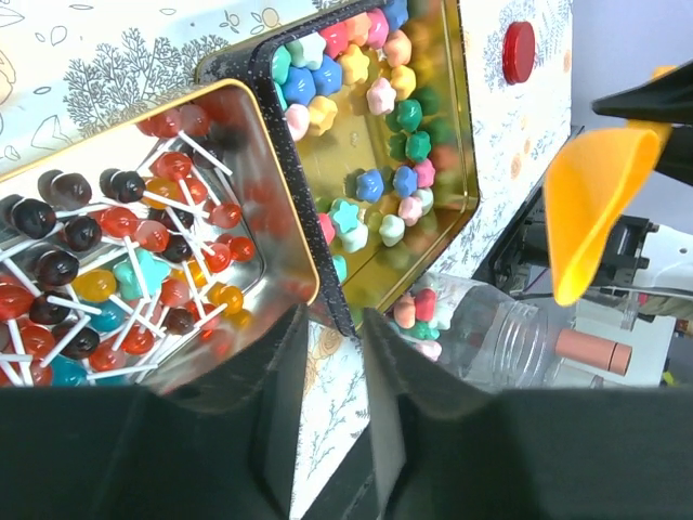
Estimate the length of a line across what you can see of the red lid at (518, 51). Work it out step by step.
Physical size ≈ 6.0 cm
Edge pixels: (518, 22), (518, 82)
Size in the image = 82 - 22 = 60 px
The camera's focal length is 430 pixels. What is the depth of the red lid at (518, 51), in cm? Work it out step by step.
Distance from the camera = focal length × physical size / size in the image = 430 × 6.0 / 60 = 43.0 cm
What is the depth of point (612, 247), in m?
0.501
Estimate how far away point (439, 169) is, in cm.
35.0
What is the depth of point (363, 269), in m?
0.323
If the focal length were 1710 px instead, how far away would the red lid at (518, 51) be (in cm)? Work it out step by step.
Distance from the camera = focal length × physical size / size in the image = 1710 × 6.0 / 60 = 171.0 cm
